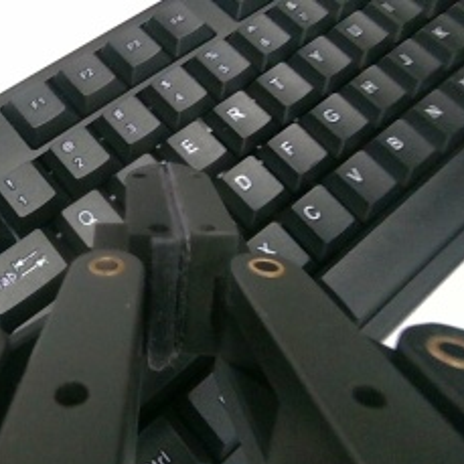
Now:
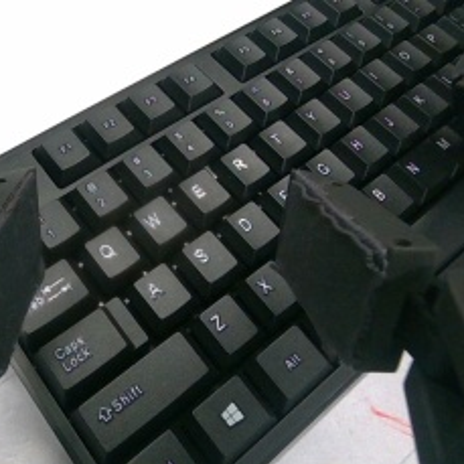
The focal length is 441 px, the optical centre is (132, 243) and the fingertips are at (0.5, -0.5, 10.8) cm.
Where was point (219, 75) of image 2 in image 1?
[211, 14]
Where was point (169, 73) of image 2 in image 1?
[153, 14]
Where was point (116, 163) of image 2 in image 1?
[95, 118]
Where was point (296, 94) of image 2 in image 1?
[300, 31]
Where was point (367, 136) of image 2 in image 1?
[381, 77]
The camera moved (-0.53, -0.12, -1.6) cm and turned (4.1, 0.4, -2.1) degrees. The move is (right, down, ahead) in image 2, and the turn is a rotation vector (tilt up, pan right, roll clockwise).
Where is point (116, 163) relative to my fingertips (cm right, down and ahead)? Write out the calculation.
Match in image 1: (95, 118)
Lens distortion: small
Corrected for the turn = (95, 118) rotated by (-4.1, -0.4, 2.1) degrees = (97, 150)
Shift in x = 97 - 116 = -19 px
Pixels from centre = 97 - 132 = -35 px
Depth = (focal length * move right - pixels from centre * move ahead) / shift = (441 * (-0.53) - (-35) * (-1.6)) / (-19) = (-233.73 - 56) / (-19) = -289.73 / (-19) = 15.2 cm
Right of the camera = (x - centre x) * depth / focal length = (116 - 132) * 15.2 / 441 = -0.6 cm
Down from the camera = (y - centre y) * depth / focal length = (163 - 243) * 15.2 / 441 = -2.8 cm
Offset = (right, down, depth) - fingertips = (-0.6, -2.8, 15.2) - (0.5, -0.5, 10.8) = (-1.1, -2.3, 4.4) cm
Between the fingers? no
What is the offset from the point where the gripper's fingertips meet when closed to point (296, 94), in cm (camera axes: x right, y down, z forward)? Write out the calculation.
Match in image 1: (300, 31)
Lens distortion: small
Corrected for the turn = (300, 31) rotated by (-4.1, -0.4, 2.1) degrees = (298, 75)
Shift in y = 75 - 94 = -19 px
Pixels from centre = 75 - 243 = -168 px
Depth = (focal length * move down - pixels from centre * move ahead) / shift = (441 * (-0.12) - (-168) * (-1.6)) / (-19) = (-52.92 - 268.8) / (-19) = -321.72 / (-19) = 16.9 cm
Right of the camera = (x - centre x) * depth / focal length = (296 - 132) * 16.9 / 441 = 6.3 cm
Down from the camera = (y - centre y) * depth / focal length = (94 - 243) * 16.9 / 441 = -5.7 cm
Offset = (right, down, depth) - fingertips = (6.3, -5.7, 16.9) - (0.5, -0.5, 10.8) = (5.8, -5.2, 6.1) cm
Between the fingers? no
